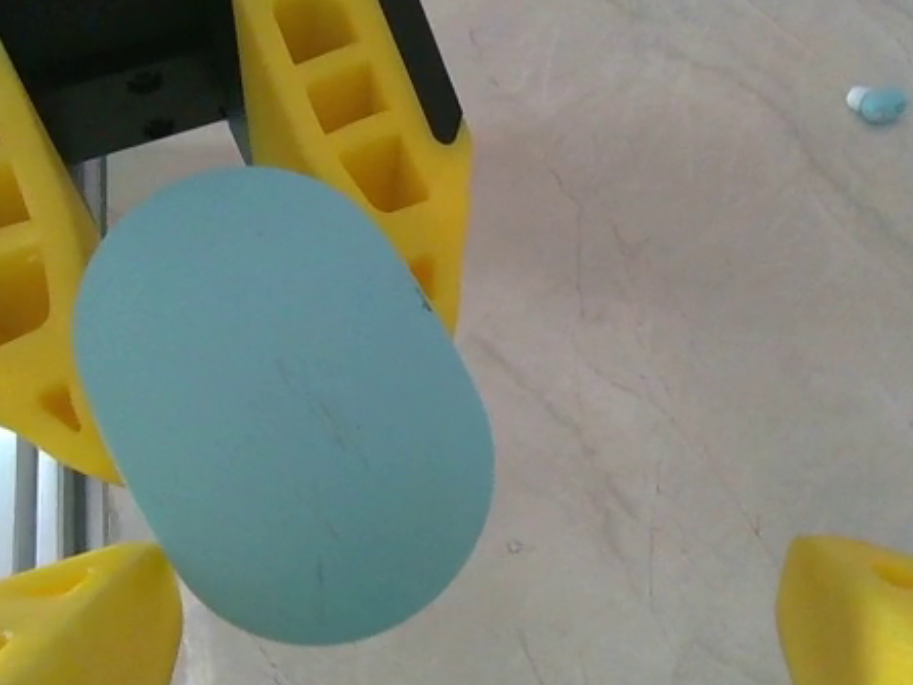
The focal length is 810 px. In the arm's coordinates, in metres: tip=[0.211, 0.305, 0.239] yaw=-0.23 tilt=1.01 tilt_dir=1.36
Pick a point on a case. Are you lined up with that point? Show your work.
Case: at (281, 403)
Spot straight below the gripper: (478, 583)
Offset right in the picture ≈ -0.021 m
Offset up in the picture ≈ 0.017 m
Picture right, in the arm's axes = (cos(yaw), sin(yaw)) = (cos(-0.23), sin(-0.23)) = (0.974, -0.228)
Picture up, in the arm's axes = (-sin(yaw), cos(yaw)) = (0.228, 0.974)
Move = offset right × picture right + offset up × picture up = -0.021 × (0.974, -0.228) + 0.017 × (0.228, 0.974) = (-0.017, 0.021) m
Goal = tip + move = (0.211, 0.305) + (-0.017, 0.021) = (0.194, 0.326) m
Length of the move = √((-0.017)² + 0.021²) = 0.027 m
Lined up (within 0.02 m)? 0.027 ≥ 0.02, so no
